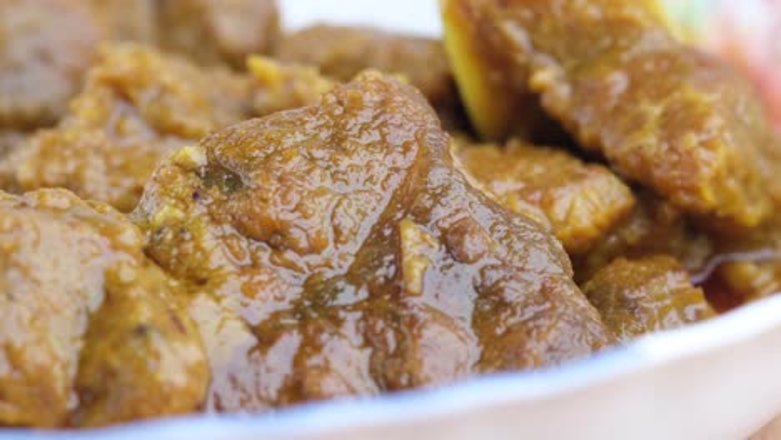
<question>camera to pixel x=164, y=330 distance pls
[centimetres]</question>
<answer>about 14.9 cm</answer>
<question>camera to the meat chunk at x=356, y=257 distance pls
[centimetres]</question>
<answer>about 16.4 cm</answer>
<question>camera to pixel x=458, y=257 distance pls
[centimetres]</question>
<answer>about 16.4 cm</answer>
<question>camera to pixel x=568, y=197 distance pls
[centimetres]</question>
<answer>about 21.0 cm</answer>
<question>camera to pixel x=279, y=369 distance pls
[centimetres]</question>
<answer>about 15.4 cm</answer>
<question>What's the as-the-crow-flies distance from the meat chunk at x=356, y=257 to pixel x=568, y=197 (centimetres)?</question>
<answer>about 5.5 cm</answer>
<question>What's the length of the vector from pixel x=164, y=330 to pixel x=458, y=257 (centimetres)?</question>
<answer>about 3.5 cm</answer>
